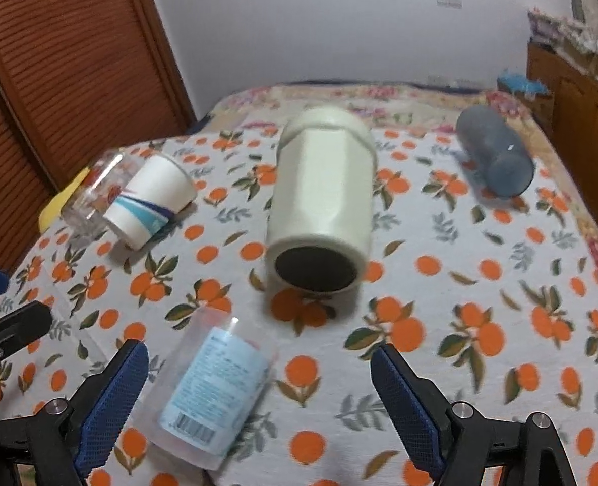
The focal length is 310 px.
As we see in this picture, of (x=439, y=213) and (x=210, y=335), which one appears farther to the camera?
(x=439, y=213)

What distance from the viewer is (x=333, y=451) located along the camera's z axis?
14.7 cm

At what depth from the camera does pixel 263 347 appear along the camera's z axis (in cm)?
16.1

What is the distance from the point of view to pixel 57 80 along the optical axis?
1.985ft

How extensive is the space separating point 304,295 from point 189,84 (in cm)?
240.4

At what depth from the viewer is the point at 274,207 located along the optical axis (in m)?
0.208

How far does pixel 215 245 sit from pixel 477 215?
0.819 feet

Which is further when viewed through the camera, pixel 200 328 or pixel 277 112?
pixel 277 112

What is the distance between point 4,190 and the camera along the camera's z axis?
0.524 m

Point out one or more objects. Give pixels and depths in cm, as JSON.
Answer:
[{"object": "translucent plastic cup", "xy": [213, 393], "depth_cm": 13.3}]

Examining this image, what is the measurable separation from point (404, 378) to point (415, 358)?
10.3 cm

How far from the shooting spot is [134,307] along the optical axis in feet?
0.764

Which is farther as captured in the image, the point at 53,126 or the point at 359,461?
the point at 53,126

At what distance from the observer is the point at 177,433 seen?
0.385 feet

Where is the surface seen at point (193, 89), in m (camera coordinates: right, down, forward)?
(-0.789, -1.214, 2.120)

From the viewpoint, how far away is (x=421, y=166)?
0.323m

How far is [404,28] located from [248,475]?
2178 millimetres

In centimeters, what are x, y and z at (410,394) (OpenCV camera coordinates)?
(3.6, 4.6, 8.4)
